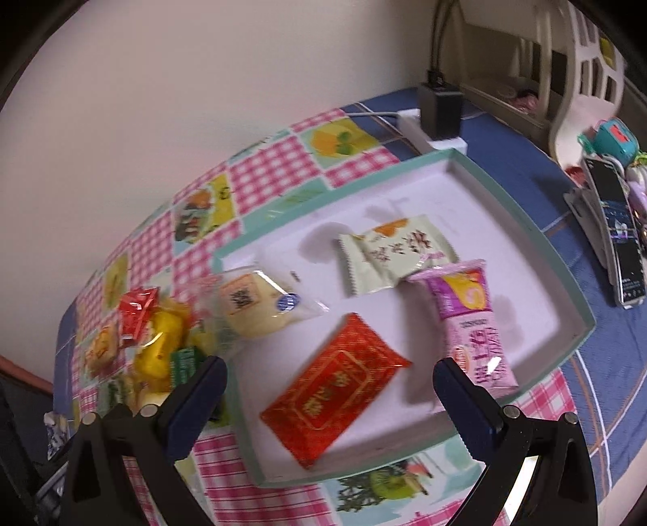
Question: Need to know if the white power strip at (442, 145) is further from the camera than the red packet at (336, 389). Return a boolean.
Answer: true

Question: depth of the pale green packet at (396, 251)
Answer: approximately 0.194 m

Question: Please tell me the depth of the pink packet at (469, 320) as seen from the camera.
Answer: approximately 0.137 m

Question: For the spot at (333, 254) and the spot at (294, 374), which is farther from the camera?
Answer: the spot at (333, 254)

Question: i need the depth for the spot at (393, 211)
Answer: approximately 0.239 m

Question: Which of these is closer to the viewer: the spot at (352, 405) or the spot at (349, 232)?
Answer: the spot at (352, 405)

